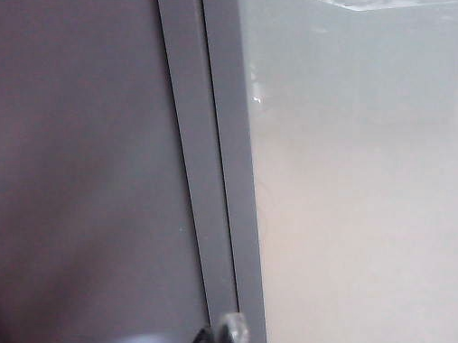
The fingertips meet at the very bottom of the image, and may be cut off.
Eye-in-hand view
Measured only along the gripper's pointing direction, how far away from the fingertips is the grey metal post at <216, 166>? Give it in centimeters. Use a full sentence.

The remaining forward travel before the fingers are even with the grey metal post at <216, 166> is 22.3 centimeters.

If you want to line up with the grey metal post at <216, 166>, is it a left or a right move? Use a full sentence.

To bring the tool in line with the grey metal post at <216, 166>, nudge it left.

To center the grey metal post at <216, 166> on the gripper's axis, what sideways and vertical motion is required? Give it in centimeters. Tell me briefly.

You'd move 2.8 centimeters left and 8.7 centimeters down.

